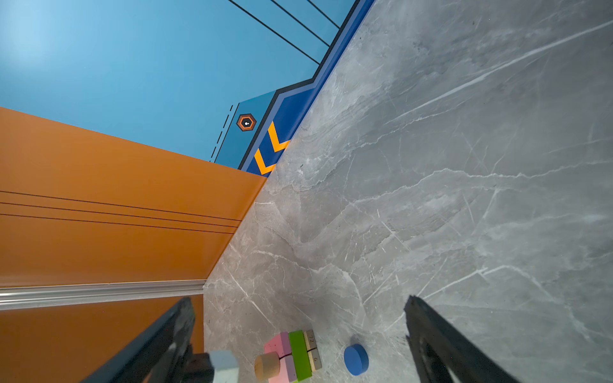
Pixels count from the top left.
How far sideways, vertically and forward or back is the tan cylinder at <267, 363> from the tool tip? 0.047 meters left, 0.282 meters down, 0.115 meters forward
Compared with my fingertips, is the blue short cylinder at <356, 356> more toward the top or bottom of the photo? bottom
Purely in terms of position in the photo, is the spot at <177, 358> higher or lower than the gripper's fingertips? lower
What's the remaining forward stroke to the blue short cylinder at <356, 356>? 0.095 meters
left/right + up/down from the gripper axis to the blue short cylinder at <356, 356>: 0.077 meters right, 0.228 meters down
